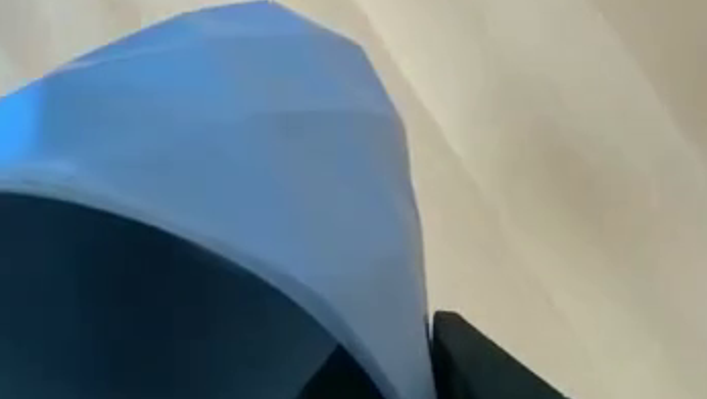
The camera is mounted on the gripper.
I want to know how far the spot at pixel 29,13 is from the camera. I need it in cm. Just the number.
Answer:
48.3
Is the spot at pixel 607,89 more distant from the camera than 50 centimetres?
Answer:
No.
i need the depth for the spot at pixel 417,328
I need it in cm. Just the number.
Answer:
9.3
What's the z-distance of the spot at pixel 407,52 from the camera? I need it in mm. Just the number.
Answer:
365
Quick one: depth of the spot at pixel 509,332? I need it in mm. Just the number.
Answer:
348
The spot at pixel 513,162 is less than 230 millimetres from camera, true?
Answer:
No.
